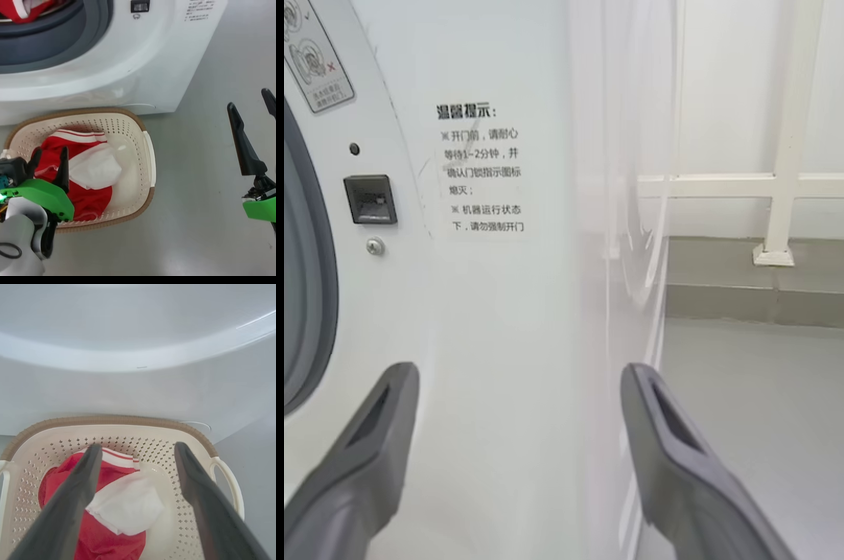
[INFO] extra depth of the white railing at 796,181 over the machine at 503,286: 77.5cm
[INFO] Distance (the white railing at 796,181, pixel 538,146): 91.6cm
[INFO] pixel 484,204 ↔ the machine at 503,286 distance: 3.3cm
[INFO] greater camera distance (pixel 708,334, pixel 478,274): pixel 708,334
